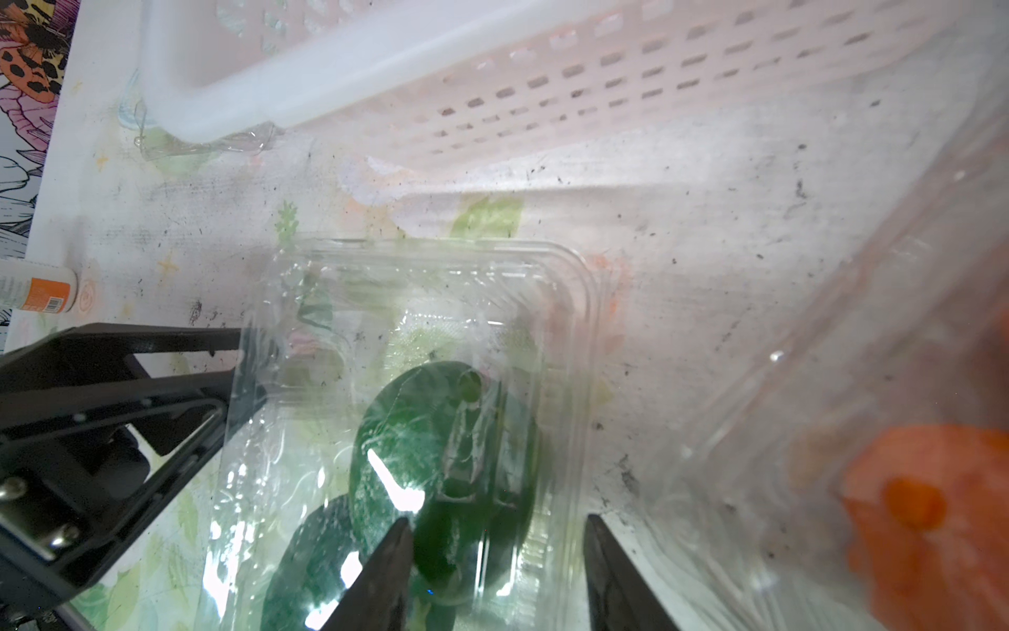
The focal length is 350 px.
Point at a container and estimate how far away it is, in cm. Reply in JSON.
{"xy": [544, 88], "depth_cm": 11.2}
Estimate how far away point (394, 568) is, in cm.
7.7
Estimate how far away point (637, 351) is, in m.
0.14
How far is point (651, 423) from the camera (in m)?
0.14
